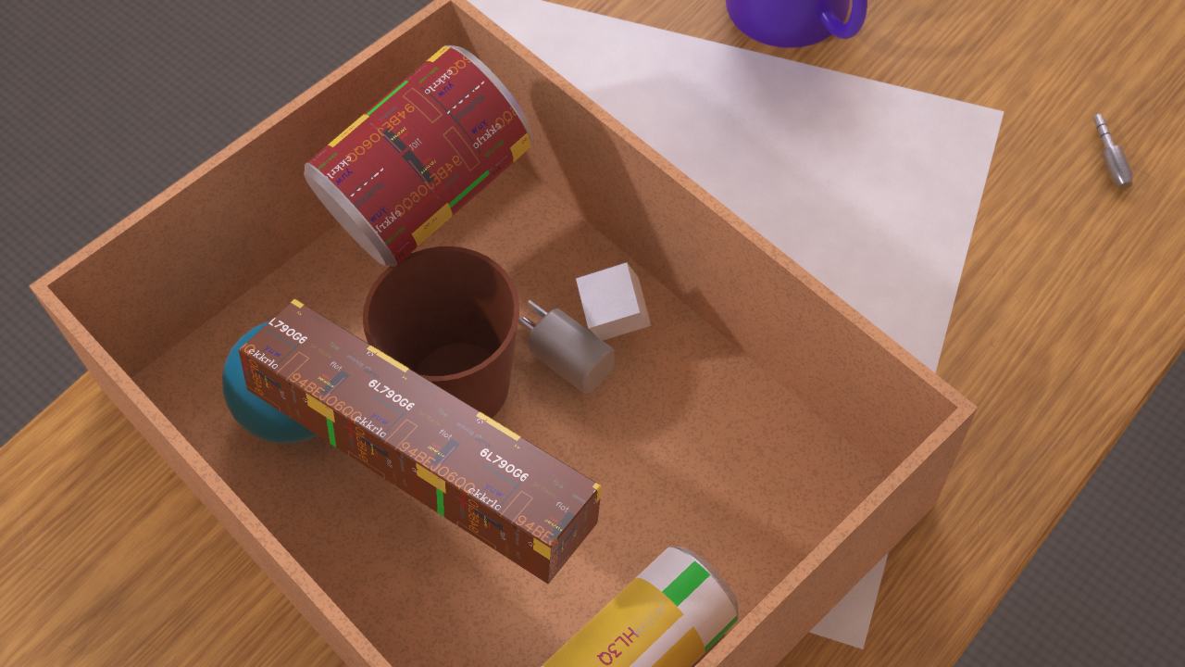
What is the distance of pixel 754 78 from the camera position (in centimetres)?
97.3

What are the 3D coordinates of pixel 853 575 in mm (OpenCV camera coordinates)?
(139, 129, 763)

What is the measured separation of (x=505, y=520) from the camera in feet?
2.271

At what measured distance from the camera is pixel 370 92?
85.8 cm

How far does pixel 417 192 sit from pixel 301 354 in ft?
0.346

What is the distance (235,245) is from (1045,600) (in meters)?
1.235

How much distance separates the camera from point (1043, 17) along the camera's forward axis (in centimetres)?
99.3

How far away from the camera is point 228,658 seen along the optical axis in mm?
781

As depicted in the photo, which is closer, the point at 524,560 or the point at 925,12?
the point at 524,560

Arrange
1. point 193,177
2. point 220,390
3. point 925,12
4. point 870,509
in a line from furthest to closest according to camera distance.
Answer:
point 925,12
point 220,390
point 193,177
point 870,509

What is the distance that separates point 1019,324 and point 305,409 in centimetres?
43.1

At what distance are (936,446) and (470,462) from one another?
22.9cm

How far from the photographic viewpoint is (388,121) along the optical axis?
0.763 metres

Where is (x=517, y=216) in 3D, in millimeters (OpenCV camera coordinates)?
(-48, -75, 919)

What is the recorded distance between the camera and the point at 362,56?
837mm

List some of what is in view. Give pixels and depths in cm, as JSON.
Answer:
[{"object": "can", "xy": [419, 154], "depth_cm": 75.9}, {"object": "box", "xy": [422, 439], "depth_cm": 71.7}]

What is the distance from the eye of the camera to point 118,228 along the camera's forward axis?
0.781 metres

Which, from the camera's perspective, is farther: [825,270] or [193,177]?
[825,270]
